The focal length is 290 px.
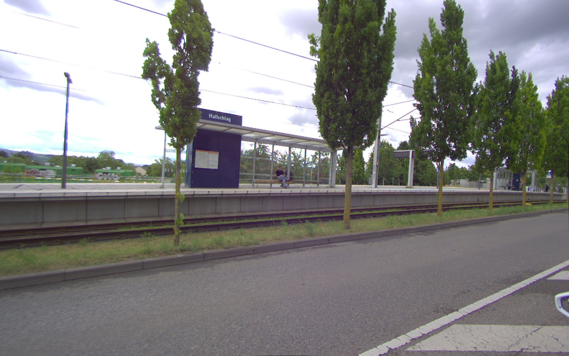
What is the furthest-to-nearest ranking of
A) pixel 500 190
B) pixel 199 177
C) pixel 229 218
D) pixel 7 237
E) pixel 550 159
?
pixel 500 190 > pixel 550 159 > pixel 199 177 > pixel 229 218 > pixel 7 237

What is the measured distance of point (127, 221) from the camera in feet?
32.6

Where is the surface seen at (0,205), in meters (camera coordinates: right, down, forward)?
(-9.01, 0.77, 9.20)

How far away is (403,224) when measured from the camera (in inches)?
341

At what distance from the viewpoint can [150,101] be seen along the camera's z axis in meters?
6.85

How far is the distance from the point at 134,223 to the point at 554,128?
27822mm

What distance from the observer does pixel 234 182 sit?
15.2m

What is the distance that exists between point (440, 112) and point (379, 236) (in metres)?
7.75

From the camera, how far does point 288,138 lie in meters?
17.5

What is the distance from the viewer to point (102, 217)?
10.6m

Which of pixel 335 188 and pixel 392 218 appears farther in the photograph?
pixel 335 188

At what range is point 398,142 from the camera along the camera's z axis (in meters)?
69.6

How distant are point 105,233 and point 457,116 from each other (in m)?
13.1

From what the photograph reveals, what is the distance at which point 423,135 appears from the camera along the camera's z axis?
40.9 ft

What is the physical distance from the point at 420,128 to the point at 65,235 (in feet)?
43.3

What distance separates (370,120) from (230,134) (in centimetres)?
819

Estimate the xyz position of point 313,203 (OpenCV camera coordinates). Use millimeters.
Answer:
(1518, 1261, 16384)

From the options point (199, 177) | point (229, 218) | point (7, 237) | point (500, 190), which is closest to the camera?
point (7, 237)

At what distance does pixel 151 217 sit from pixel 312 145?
438 inches

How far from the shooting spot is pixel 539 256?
5850 millimetres

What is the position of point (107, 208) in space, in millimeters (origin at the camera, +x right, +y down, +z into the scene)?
(-6619, 992, 10786)

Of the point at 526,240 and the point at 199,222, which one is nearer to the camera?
the point at 526,240

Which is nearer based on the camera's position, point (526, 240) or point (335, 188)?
point (526, 240)
